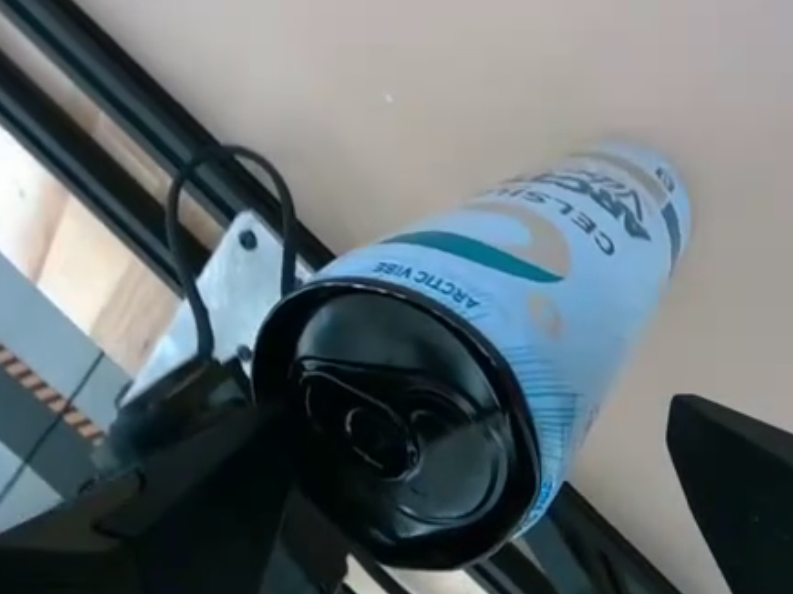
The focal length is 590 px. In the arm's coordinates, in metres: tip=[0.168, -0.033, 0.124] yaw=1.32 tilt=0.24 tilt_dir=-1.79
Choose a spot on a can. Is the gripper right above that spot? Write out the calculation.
Can: at (443, 350)
Where the gripper would land: (484, 423)
Error right in the picture ≈ -0.004 m
Error up in the picture ≈ 0.023 m
Picture right, in the arm's axes = (cos(yaw), sin(yaw)) = (cos(1.32), sin(1.32)) = (0.248, 0.969)
Picture up, in the arm's axes = (-sin(yaw), cos(yaw)) = (-0.969, 0.248)
Move = error right × picture right + error up × picture up = -0.004 × (0.248, 0.969) + 0.023 × (-0.969, 0.248) = (-0.023, 0.002) m
Target = tip + move = (0.168, -0.033) + (-0.023, 0.002) = (0.145, -0.031) m
Length of the move = √((-0.023)² + 0.002²) = 0.023 m
Lined up (within 0.02 m)? 0.023 ≥ 0.02, so no
